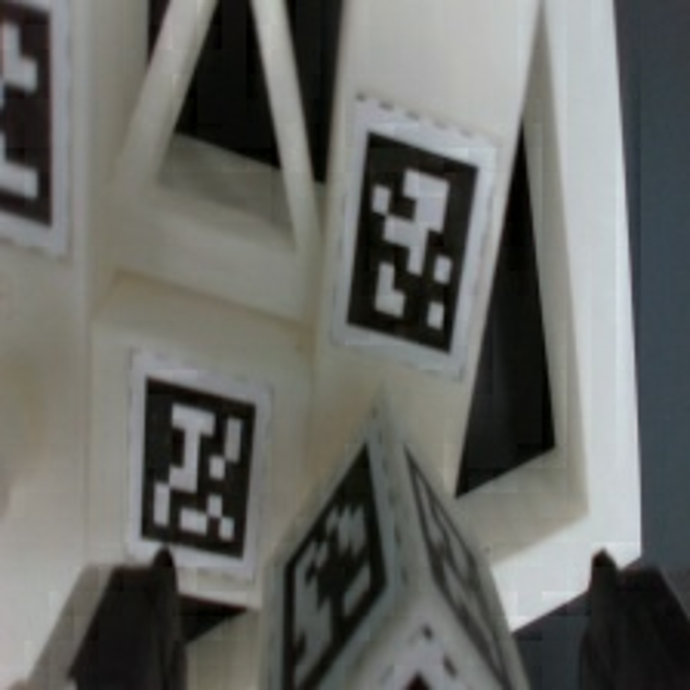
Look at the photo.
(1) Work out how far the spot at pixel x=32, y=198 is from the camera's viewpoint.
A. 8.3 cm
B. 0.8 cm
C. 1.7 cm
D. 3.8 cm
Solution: A.
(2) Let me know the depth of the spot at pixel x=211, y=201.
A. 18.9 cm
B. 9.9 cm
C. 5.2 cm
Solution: B.
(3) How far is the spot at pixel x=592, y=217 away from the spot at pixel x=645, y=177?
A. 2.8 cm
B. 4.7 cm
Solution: B.
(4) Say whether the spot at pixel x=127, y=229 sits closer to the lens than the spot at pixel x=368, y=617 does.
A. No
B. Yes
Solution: A.
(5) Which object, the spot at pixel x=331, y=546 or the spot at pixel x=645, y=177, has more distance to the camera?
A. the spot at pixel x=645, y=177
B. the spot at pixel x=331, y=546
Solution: A.
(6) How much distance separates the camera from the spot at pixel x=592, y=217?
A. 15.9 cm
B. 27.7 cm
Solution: A.
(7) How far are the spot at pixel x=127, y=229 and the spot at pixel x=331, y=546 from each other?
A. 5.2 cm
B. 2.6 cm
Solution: A.
